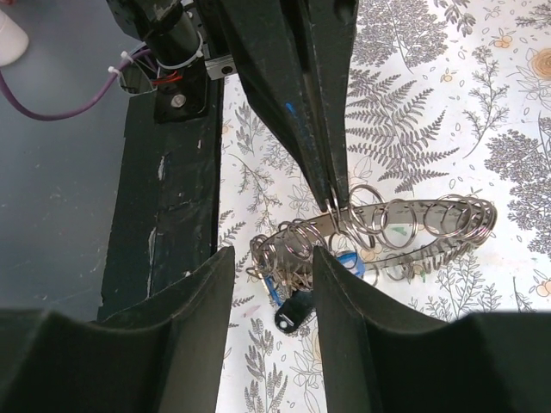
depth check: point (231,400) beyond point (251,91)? Yes
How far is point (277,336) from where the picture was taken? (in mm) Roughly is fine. 284
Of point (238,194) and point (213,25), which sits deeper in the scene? point (238,194)
